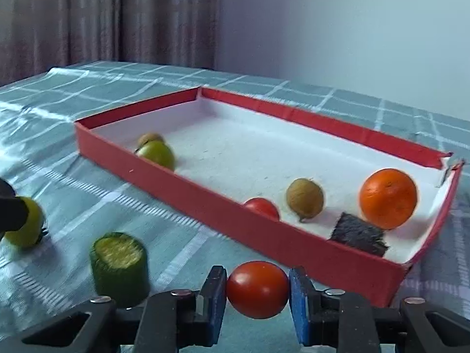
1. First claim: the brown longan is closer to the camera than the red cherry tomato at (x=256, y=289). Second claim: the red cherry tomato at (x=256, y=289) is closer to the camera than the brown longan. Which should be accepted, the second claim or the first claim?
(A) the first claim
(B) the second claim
B
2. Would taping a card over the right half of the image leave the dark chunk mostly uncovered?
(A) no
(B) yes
A
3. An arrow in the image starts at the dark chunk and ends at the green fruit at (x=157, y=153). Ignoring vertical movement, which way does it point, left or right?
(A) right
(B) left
B
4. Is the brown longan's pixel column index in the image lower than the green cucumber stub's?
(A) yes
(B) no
B
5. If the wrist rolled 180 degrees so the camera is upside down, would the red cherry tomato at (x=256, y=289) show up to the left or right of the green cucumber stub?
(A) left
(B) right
A
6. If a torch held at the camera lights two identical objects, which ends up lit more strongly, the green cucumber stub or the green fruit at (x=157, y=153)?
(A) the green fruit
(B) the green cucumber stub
B
